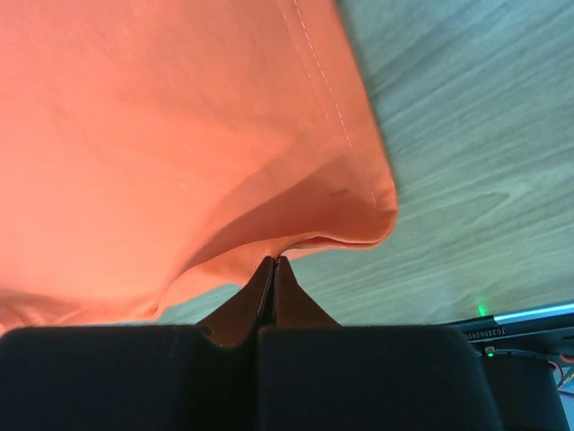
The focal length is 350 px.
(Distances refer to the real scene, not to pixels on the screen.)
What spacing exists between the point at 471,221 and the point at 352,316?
140 millimetres

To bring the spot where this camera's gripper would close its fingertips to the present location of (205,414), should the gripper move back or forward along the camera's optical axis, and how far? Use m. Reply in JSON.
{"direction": "back", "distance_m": 0.105}

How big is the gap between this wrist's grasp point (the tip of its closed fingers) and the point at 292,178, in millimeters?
52

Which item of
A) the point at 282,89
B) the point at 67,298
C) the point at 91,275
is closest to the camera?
the point at 282,89

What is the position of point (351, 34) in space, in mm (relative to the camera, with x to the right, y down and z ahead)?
(22, -66, 126)

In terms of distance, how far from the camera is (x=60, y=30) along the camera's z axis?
14.2 cm

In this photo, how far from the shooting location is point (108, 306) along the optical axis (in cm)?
34.9

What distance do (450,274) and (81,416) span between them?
0.759ft

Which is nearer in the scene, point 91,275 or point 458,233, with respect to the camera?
point 458,233

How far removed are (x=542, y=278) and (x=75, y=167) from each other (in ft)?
0.95

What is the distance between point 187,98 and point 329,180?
7.7cm

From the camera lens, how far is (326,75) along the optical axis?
0.455 ft

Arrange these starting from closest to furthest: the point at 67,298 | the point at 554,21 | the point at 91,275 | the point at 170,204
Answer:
the point at 554,21
the point at 170,204
the point at 91,275
the point at 67,298

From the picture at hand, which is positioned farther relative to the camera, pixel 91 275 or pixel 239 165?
pixel 91 275

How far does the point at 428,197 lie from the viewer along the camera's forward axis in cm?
17.8

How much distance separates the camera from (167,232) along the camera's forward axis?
0.791 ft

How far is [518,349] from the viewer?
26.0cm

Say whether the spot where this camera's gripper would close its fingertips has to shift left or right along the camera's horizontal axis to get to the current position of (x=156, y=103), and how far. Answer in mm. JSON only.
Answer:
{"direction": "left", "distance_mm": 56}

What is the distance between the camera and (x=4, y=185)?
0.746 feet

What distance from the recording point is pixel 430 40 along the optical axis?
12.3 cm

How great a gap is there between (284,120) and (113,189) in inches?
4.87

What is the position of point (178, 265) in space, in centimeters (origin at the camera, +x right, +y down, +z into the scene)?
(-8.5, 3.7, 27.0)

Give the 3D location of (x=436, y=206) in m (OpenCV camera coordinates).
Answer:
(0.076, -0.006, 0.183)

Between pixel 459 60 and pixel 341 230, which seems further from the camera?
pixel 341 230

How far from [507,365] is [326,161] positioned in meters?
0.21

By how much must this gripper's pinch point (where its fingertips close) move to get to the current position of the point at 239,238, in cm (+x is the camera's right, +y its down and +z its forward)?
(-2.6, -0.6, 7.7)

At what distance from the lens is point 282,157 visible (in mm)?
173
